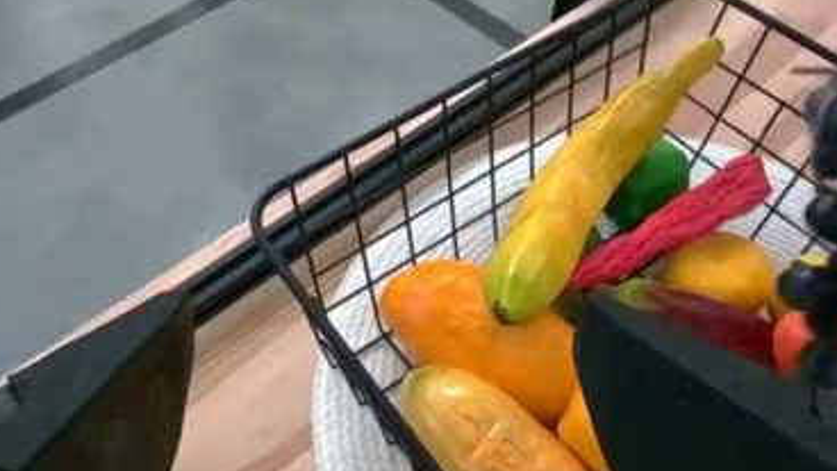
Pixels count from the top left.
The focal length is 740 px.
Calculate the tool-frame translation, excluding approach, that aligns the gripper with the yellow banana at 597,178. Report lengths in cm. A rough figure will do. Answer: right 12 cm and down 6 cm
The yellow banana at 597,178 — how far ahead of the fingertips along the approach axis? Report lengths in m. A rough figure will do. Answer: 0.26 m
